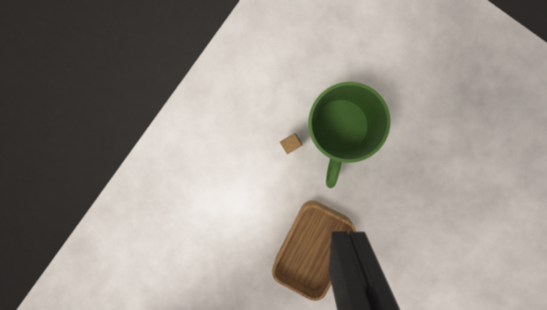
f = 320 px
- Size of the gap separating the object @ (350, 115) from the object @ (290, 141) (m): 0.013
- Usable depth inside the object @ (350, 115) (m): 0.089
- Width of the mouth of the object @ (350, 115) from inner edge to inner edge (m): 0.081
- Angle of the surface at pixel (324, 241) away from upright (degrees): 90
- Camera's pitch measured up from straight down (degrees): 7
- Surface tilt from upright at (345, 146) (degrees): 90
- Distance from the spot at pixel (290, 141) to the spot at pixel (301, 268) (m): 0.191
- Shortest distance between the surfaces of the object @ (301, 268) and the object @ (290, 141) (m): 0.073
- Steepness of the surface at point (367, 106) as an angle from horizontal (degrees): 86
